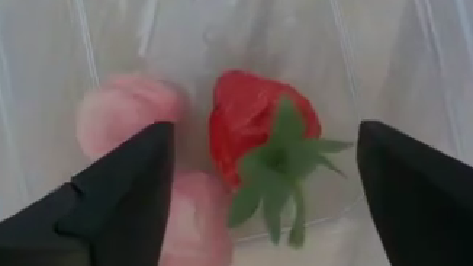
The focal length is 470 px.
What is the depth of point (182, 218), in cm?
12.8
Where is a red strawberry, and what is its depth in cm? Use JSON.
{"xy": [256, 135], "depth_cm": 13.3}
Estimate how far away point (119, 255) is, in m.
0.069
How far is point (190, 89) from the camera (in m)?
0.152
